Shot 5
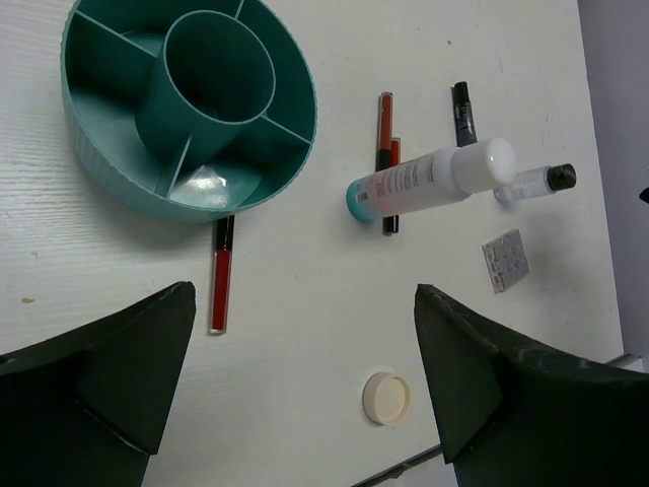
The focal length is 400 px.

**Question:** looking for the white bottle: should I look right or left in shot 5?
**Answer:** Right.

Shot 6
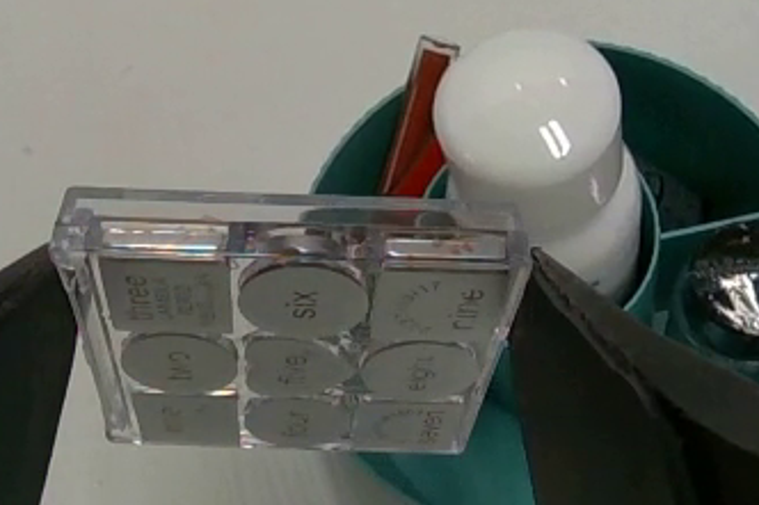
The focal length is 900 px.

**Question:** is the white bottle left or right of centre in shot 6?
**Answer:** Right.

